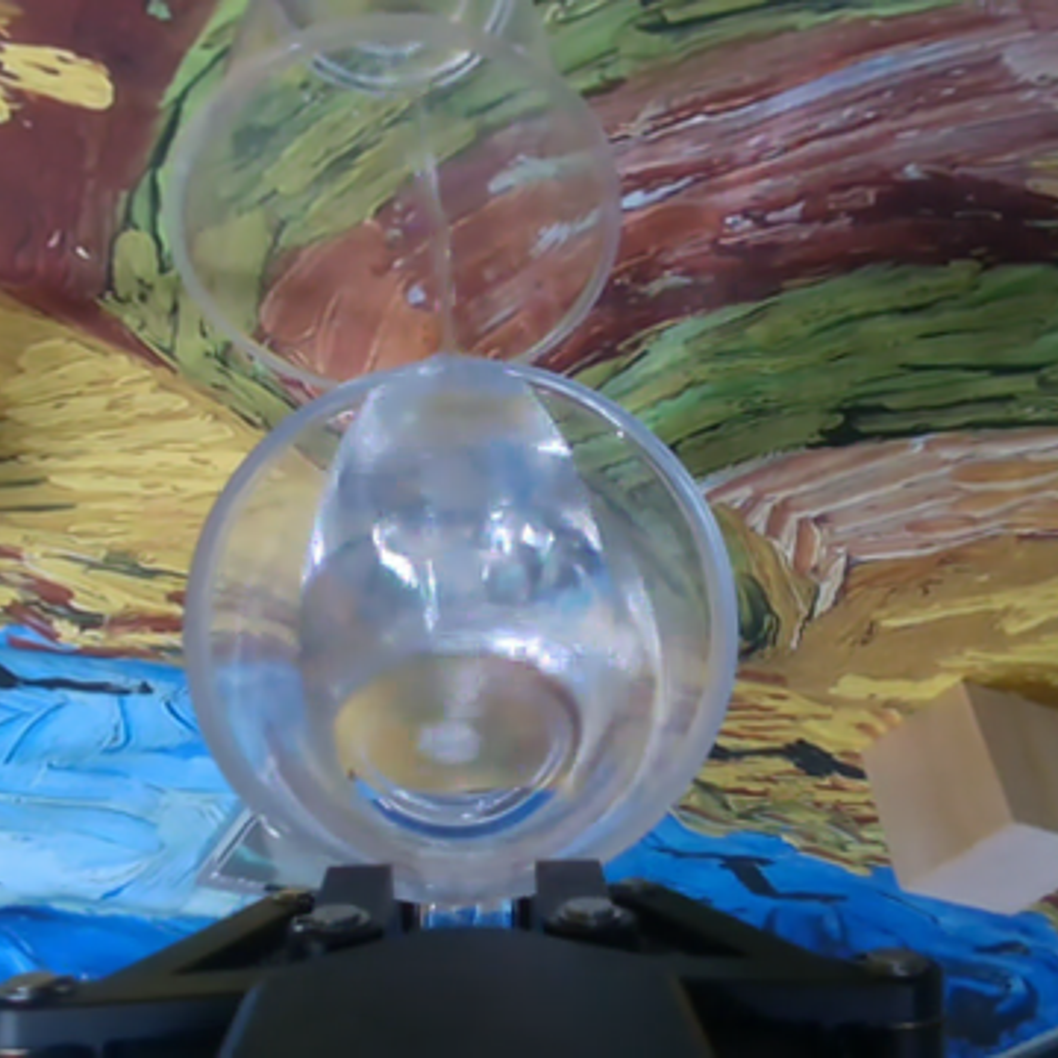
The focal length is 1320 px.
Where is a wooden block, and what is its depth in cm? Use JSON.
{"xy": [985, 792], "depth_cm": 48.2}
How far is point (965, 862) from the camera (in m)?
0.49
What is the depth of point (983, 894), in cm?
50.9
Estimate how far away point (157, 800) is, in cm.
53.2
